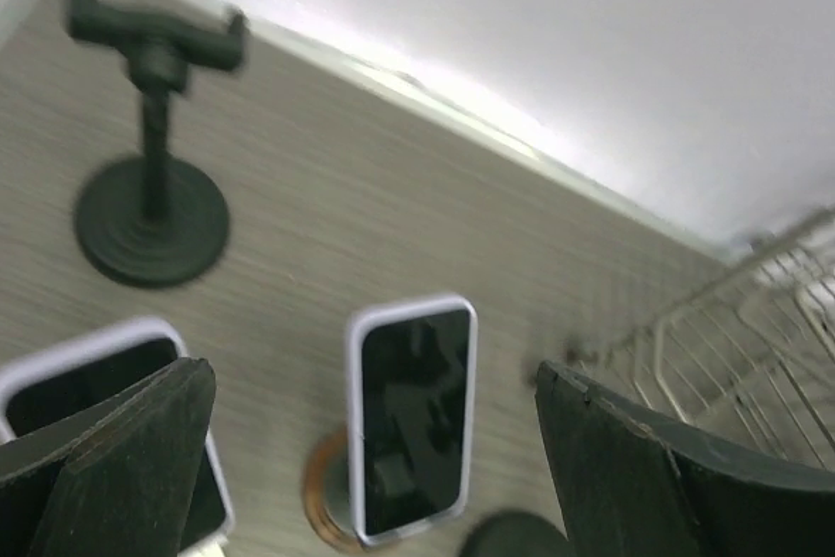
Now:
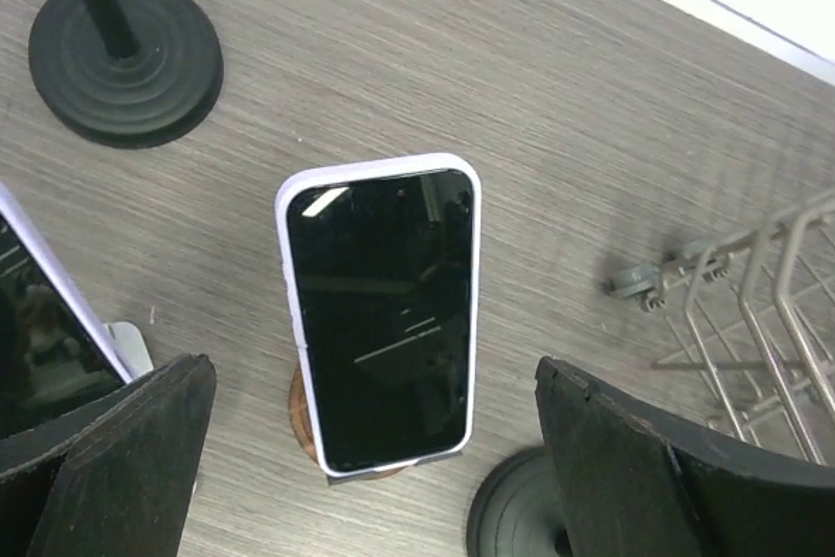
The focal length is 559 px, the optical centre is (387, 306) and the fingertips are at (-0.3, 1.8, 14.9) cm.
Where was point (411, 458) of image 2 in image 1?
[422, 518]
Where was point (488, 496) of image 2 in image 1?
out of view
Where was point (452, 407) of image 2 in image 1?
[454, 476]
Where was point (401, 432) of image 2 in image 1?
[418, 500]
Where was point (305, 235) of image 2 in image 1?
[370, 355]
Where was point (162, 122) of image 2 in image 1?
[185, 269]
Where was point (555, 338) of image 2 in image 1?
[497, 423]
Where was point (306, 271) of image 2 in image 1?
[368, 380]
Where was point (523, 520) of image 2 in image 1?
out of view
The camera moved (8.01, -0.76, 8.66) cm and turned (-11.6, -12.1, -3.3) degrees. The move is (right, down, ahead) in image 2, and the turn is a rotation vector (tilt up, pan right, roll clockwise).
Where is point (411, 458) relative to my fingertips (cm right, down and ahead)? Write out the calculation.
In image 1: (422, 518)
Lens distortion: small
With the camera's turn undone = (422, 518) rotated by (11.6, 12.1, 3.3) degrees = (530, 406)
Parallax in x = 530 - 411 = 119 px
Pixels from centre = 530 - 387 = 143 px
Depth = (focal length * move right - pixels from centre * move ahead) / parallax = (559 * 8.01 - 143 * 8.66) / 119 = (4477.59 - 1238.38) / 119 = 3239.21 / 119 = 27.2 cm
Right of the camera = (x - centre x) * depth / focal length = (411 - 387) * 27.2 / 559 = 1.2 cm
Down from the camera = (y - centre y) * depth / focal length = (458 - 306) * 27.2 / 559 = 7.4 cm
Offset = (right, down, depth) - fingertips = (1.2, 7.4, 27.2) - (-0.3, 1.8, 14.9) = (1.5, 5.6, 12.3) cm
Would the fingertips close on that exact spot? no
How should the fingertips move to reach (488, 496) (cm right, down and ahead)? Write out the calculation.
In image 1: out of view, so can't triangulate
Depth ≈ 33.9 cm
Right of the camera = (x - centre x) * depth / focal length = (488 - 387) * 33.9 / 559 = 6.1 cm
Down from the camera = (y - centre y) * depth / focal length = (496 - 306) * 33.9 / 559 = 11.5 cm
Offset = (right, down, depth) - fingertips = (6.1, 11.5, 33.9) - (-0.3, 1.8, 14.9) = (6.4, 9.7, 19.0) cm
Would the fingertips close on that exact spot? no
